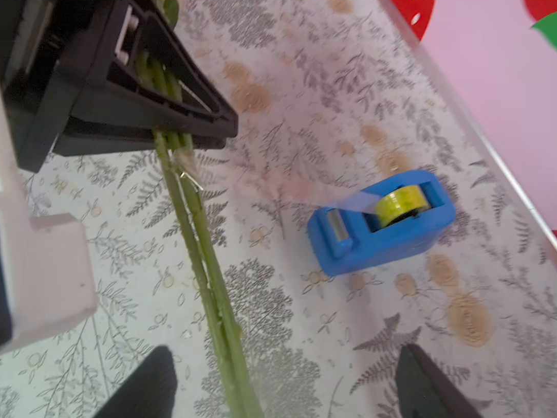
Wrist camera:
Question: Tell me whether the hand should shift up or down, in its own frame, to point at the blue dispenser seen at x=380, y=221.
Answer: Down.

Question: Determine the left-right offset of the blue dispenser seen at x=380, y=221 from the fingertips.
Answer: 77 millimetres right.

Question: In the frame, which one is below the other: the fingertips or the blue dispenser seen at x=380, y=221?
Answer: The fingertips.

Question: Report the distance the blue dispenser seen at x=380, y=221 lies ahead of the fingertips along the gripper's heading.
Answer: ~179 millimetres.

